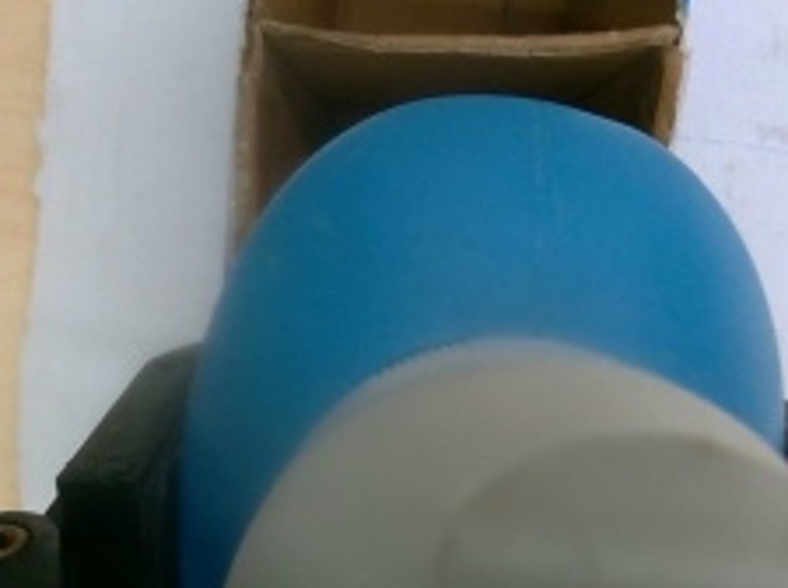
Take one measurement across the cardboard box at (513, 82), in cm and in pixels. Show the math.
Real size ≈ 9.9 cm
Edges: (243, 82), (677, 82)
Size in pixels = 677 − 243 = 434 px
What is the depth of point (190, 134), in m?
0.347
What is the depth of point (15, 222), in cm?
37.4
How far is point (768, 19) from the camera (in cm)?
31.7
